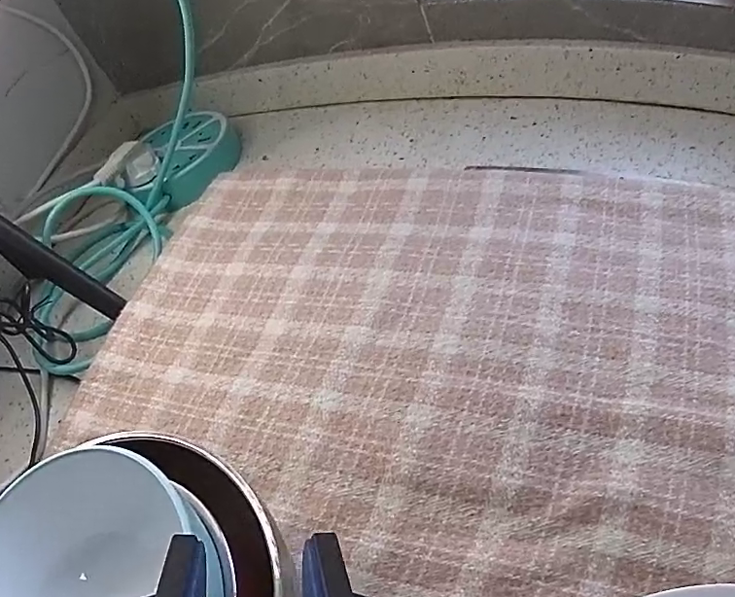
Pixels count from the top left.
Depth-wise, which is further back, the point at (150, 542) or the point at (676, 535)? point at (676, 535)
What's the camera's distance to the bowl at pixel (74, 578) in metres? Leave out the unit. 0.167
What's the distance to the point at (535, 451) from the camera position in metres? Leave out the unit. 0.238
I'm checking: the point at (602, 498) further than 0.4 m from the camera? Nope
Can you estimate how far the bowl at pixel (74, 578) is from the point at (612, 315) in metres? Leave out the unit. 0.253
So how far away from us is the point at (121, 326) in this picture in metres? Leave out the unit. 0.350
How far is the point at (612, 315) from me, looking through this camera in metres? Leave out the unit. 0.271
